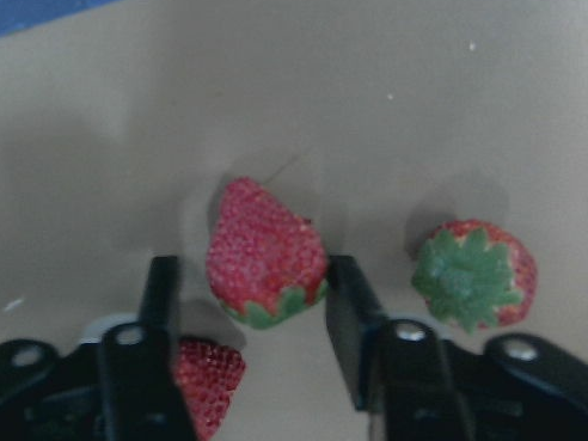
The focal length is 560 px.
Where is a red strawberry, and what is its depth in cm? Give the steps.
Location: (265, 261)
Edge pixels: (216, 229), (315, 301)
Span in pixels = √((315 − 216)² + (301 − 229)²) = 122 px
True span ≈ 3.0 cm
Depth = focal length × true span ÷ span in pixels = 560 × 3.0 ÷ 122 = 13.8 cm
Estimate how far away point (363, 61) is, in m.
0.141
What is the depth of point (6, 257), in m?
0.143
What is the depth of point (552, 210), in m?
0.178
